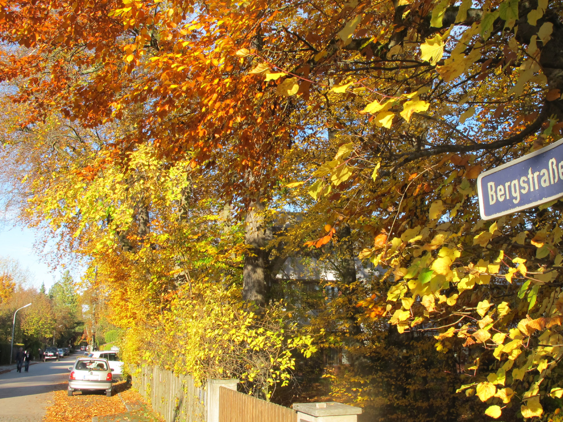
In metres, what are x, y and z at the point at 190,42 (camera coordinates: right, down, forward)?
(-1.13, -2.10, 6.58)

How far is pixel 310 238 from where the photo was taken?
14.2m

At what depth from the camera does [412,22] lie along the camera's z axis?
5.22 metres

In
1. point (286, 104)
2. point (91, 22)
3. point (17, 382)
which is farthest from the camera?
point (17, 382)

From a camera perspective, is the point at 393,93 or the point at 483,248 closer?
the point at 483,248

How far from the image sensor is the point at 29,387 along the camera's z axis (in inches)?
1016

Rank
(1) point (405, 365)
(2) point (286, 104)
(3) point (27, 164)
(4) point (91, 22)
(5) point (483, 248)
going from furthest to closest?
(3) point (27, 164), (1) point (405, 365), (4) point (91, 22), (2) point (286, 104), (5) point (483, 248)

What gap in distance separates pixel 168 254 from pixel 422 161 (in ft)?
31.3

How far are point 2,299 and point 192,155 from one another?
72.4 m

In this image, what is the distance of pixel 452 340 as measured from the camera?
28.8 ft

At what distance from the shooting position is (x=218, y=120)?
6588 mm

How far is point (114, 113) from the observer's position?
8.58 m

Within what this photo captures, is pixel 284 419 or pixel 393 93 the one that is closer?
pixel 284 419

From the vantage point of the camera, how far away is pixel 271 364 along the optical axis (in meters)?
8.53

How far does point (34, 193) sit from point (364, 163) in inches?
778

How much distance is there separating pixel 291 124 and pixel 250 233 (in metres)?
7.09

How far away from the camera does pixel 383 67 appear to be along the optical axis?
5.52m

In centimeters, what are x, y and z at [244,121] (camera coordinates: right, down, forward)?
(-51, -124, 727)

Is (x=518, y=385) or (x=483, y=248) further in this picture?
(x=518, y=385)

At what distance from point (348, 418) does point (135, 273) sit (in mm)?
14062

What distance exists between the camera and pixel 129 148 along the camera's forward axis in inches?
331

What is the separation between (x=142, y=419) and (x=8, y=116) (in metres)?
13.9

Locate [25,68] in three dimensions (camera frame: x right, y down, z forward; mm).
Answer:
(-5202, -2900, 10878)
